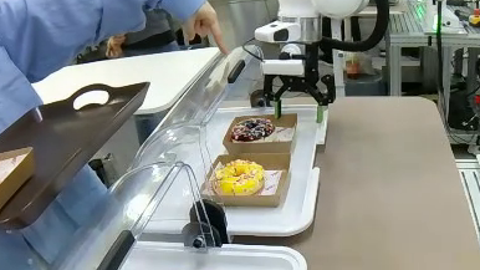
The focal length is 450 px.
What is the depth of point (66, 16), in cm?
69.1
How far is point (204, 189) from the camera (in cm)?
76.4
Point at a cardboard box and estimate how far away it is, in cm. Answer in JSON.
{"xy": [269, 161], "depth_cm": 83.7}
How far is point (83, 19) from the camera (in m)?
0.708
